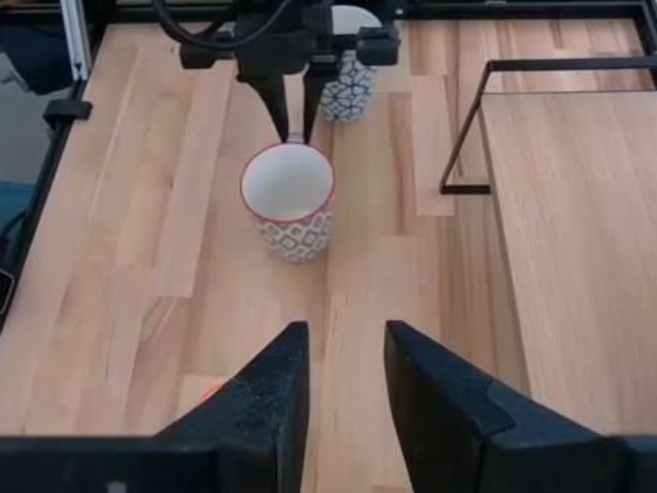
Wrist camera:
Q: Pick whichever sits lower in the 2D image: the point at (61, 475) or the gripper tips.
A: The point at (61, 475).
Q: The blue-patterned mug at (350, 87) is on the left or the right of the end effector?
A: Right.
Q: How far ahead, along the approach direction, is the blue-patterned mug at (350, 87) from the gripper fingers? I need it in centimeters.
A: 43.9 cm.
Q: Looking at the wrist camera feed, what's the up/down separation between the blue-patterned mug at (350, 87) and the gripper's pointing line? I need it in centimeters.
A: Up: 5.3 cm.
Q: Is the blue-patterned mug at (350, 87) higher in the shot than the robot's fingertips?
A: Yes.
